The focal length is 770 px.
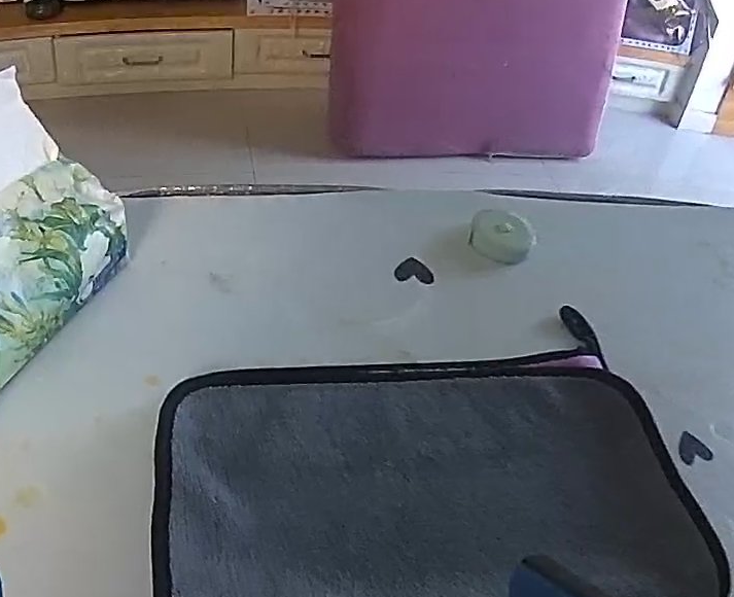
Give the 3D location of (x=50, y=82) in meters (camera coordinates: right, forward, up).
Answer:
(-0.837, 1.912, 0.608)

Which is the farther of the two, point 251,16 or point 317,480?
point 251,16

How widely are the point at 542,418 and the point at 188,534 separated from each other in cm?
21.8

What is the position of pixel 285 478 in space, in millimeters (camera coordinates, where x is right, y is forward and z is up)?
(-41, 388, -93)

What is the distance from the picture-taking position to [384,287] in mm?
519

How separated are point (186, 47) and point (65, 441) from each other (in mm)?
1743

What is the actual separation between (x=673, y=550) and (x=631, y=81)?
2.22 metres

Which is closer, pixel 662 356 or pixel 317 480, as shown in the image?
pixel 317 480

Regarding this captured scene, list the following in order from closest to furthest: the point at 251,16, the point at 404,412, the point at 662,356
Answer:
the point at 404,412 < the point at 662,356 < the point at 251,16

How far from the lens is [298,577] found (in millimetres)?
344

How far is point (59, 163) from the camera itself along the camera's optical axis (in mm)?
442

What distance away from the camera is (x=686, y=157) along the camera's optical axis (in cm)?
225.2

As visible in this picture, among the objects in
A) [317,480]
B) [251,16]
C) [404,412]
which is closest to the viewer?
[317,480]

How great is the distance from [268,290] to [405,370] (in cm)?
10.7

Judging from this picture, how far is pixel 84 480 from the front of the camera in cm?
37.8

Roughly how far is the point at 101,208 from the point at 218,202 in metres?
0.13

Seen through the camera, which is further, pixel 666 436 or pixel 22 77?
pixel 22 77

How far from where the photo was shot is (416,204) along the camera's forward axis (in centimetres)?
59.1

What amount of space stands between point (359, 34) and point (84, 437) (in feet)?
4.97

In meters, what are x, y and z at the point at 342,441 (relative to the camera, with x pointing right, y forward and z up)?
(-0.013, 0.411, -0.077)

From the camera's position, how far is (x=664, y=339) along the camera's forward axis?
0.53m

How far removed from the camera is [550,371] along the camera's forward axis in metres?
0.47

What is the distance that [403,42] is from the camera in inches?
68.94
